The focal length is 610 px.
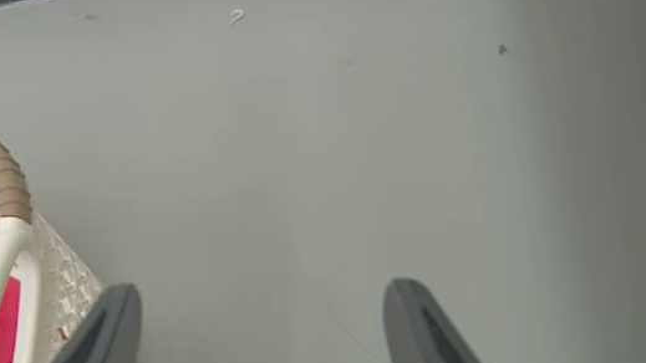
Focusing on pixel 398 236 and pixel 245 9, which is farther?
pixel 245 9

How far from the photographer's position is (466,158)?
1.213 feet

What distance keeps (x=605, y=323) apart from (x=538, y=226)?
0.06m

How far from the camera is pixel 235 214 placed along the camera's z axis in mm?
372

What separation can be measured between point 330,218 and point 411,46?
0.423 ft

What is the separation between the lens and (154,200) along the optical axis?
38.5cm

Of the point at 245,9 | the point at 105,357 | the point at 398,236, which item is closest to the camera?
the point at 105,357

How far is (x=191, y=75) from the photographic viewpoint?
435 millimetres

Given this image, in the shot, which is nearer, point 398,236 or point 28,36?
point 398,236

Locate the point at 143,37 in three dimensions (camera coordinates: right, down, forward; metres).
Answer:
(-0.133, -0.106, 0.461)

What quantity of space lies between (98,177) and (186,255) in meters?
0.09

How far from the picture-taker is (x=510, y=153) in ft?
1.21

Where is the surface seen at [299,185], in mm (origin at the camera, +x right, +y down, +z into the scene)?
(-15, 3, 376)

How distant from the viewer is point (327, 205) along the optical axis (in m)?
0.37

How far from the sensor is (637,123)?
36.7 centimetres

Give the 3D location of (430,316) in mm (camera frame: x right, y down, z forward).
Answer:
(17, 22, 101)

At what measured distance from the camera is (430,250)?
0.34 metres

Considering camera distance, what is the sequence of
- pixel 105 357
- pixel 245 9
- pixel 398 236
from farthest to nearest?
pixel 245 9 > pixel 398 236 > pixel 105 357

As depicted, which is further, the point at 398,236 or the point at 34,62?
the point at 34,62

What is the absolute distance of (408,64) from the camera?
0.41 m

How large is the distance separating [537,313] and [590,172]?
8.6cm

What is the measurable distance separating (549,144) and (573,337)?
0.11 meters

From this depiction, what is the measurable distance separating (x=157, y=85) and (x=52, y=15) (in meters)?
0.13
